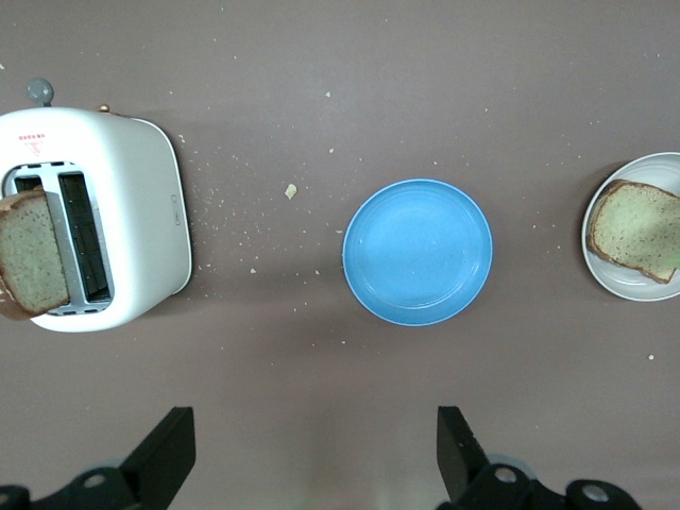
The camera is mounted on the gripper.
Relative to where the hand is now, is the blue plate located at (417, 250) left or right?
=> right
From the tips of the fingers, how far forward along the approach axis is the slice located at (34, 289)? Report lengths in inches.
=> around 8.0 in
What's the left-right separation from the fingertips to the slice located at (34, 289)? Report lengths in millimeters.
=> 267 mm left
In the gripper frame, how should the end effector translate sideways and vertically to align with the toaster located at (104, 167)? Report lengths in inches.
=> 8.5 in left / 5.1 in up
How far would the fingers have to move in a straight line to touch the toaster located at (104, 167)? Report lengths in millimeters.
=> around 344 mm
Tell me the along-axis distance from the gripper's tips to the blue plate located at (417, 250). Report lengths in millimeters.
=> around 403 mm
